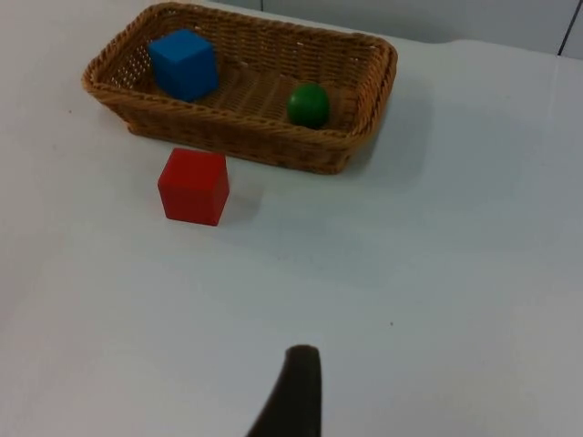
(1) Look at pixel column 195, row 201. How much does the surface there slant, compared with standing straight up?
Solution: ~3 degrees
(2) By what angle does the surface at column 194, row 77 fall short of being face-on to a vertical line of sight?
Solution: ~89 degrees
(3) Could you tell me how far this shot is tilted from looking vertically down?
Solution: ~42 degrees
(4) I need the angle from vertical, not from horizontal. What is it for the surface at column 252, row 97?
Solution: ~88 degrees
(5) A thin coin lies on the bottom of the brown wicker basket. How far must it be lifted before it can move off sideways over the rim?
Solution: ~55 mm
